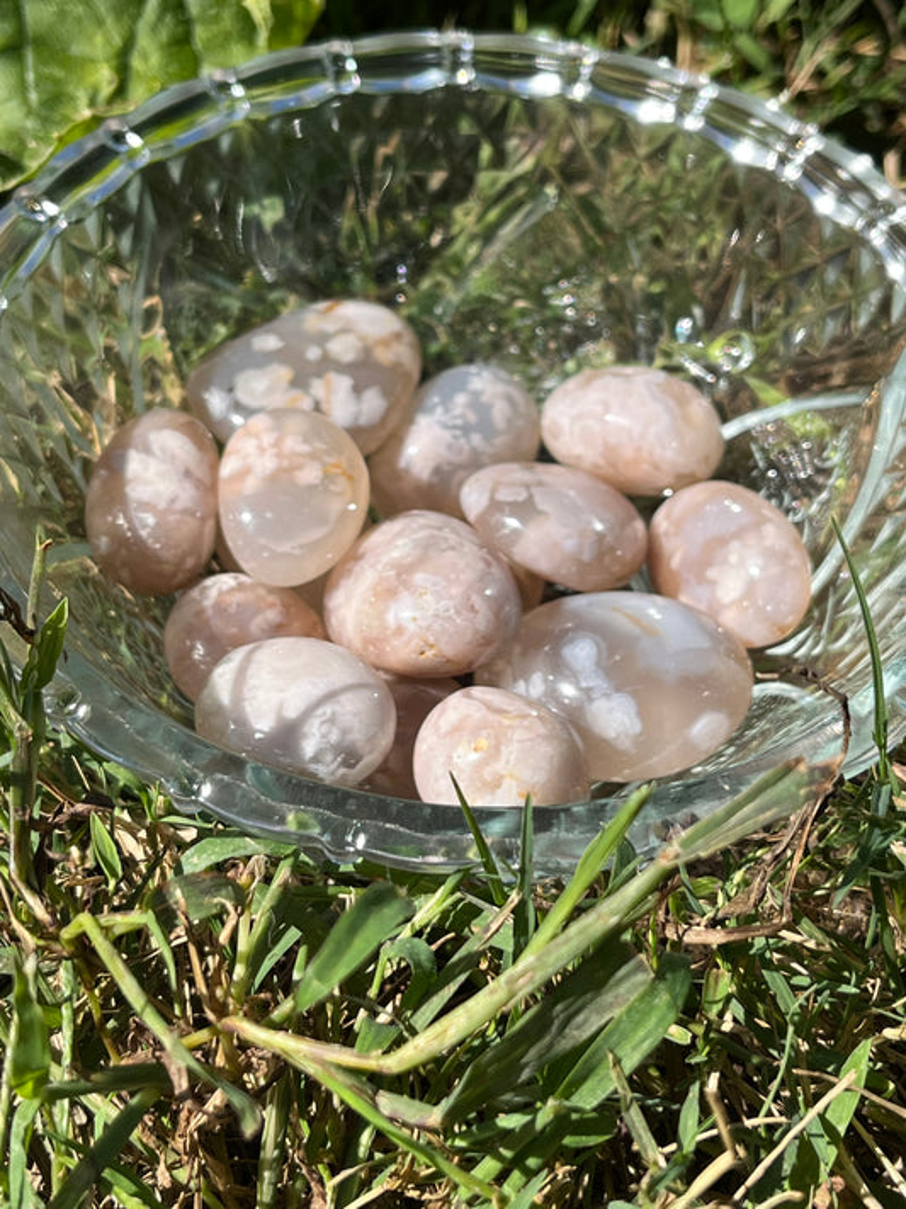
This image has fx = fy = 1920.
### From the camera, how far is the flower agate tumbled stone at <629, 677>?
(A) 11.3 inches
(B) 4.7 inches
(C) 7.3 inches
(A) 11.3 inches

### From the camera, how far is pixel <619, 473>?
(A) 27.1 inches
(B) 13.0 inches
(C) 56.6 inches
(B) 13.0 inches

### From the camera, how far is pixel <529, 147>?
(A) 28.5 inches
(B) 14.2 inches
(B) 14.2 inches

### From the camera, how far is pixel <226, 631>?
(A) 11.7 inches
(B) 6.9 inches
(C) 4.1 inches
(A) 11.7 inches

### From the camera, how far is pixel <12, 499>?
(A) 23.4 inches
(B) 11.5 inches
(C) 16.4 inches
(B) 11.5 inches

